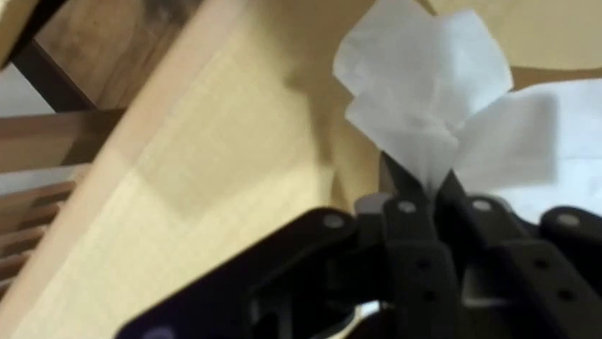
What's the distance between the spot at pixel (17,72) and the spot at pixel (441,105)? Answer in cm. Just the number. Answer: 137.8
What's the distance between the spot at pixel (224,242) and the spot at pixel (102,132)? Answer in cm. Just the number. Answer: 32.4
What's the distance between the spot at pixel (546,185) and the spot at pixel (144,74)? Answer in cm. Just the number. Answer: 119.6
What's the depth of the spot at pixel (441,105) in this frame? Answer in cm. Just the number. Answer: 15.6
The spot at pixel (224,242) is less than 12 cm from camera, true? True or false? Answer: False
